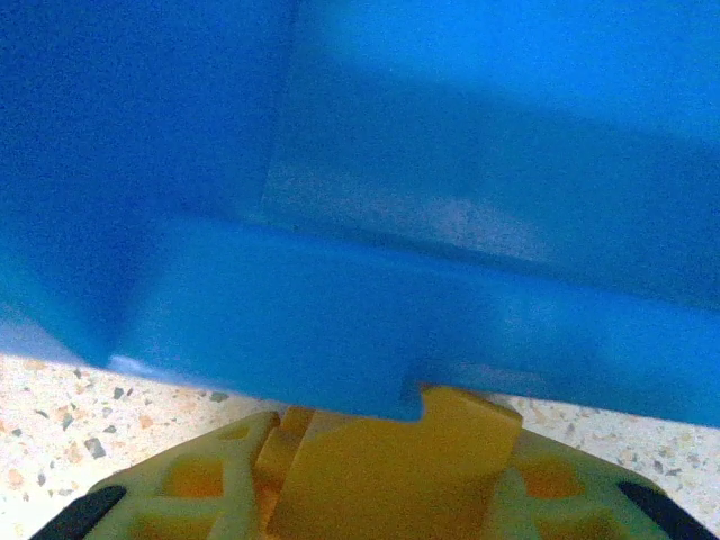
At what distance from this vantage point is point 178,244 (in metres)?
0.039

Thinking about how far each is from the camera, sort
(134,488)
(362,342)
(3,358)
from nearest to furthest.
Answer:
(362,342)
(134,488)
(3,358)

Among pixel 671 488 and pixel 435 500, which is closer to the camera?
pixel 435 500

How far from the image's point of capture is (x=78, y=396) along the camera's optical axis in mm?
92

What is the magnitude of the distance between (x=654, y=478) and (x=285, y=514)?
9.1cm

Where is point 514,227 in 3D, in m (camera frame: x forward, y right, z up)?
(0.095, 0.033, 0.010)

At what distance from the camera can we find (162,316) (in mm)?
39

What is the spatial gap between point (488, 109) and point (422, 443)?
0.069m

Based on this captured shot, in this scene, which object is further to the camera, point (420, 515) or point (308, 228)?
point (308, 228)

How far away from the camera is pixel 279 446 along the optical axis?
73mm

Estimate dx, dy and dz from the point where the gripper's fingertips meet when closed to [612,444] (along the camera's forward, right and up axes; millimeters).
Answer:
(7, 56, -4)

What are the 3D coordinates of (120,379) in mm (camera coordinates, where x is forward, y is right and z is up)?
(93, -51, -22)

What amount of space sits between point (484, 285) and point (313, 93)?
67 mm

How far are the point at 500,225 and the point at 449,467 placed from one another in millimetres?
52

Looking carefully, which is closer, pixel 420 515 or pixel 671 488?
pixel 420 515

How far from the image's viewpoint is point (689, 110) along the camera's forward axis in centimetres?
9.7

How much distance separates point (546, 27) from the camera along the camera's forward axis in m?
0.094

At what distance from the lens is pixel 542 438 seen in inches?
3.04

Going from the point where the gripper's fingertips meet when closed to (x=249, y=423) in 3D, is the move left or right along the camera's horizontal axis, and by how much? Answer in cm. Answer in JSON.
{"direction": "left", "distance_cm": 2.3}

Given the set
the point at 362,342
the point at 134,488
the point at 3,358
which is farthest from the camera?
the point at 3,358

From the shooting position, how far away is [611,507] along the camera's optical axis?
5.6 cm

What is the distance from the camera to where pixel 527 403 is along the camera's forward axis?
98 millimetres

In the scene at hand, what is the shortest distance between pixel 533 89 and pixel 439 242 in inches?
1.54

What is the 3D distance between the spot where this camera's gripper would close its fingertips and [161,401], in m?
0.045

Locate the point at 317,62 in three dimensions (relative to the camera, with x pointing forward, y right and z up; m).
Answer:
(0.091, -0.009, 0.044)
